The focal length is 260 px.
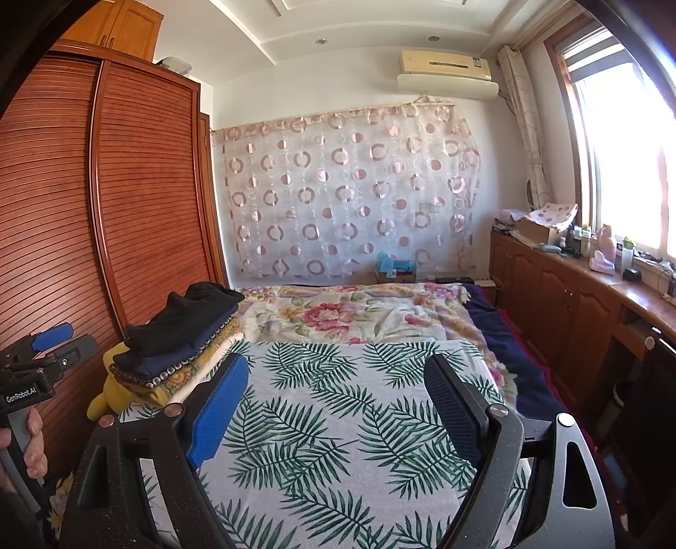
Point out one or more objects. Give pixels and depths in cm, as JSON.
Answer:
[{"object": "sheet", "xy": [338, 422], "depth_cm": 33.1}]

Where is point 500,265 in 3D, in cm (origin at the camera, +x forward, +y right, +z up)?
(175.9, 125.5, 18.7)

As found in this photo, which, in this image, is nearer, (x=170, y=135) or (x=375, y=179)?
(x=170, y=135)

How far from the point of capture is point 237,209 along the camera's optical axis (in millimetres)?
2130

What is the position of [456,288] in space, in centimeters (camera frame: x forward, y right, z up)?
(135.0, 64.5, 0.8)

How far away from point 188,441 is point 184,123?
4.945 feet

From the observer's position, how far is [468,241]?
75.95 inches

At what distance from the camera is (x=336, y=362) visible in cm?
46.4

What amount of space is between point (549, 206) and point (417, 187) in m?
1.041

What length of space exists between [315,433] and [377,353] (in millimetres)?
207

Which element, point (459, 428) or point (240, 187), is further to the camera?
point (240, 187)

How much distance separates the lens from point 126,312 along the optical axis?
0.771 meters

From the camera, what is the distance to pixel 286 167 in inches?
76.86

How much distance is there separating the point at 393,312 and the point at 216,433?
115.2cm

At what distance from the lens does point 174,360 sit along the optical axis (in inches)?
16.56

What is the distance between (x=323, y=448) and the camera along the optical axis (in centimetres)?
29.2

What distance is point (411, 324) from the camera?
1.069m

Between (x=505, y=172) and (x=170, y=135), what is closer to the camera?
(x=170, y=135)
